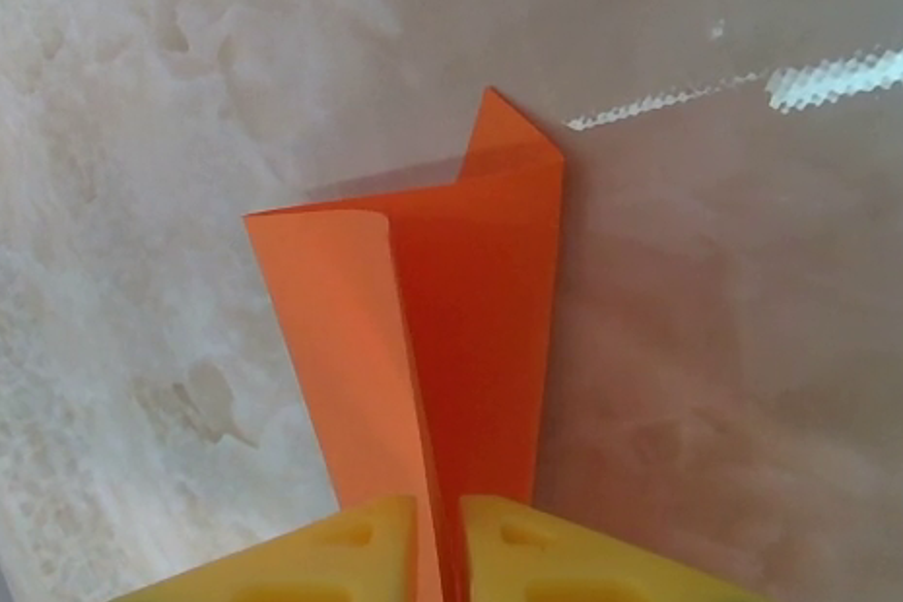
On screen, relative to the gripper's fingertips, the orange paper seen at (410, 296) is higher.
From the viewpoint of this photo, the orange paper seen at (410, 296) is 5 in away.
